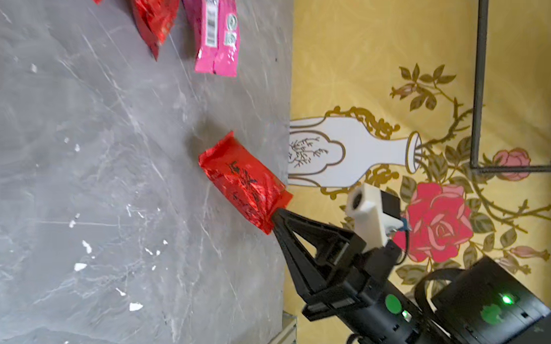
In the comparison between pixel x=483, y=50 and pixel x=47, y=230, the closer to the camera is pixel x=47, y=230.
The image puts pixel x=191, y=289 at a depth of 345 mm.
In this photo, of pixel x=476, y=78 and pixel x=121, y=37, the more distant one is pixel x=476, y=78.
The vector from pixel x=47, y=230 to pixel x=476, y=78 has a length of 539 mm.
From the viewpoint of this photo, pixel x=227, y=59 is 345 mm away.
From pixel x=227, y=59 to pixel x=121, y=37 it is 115 mm.
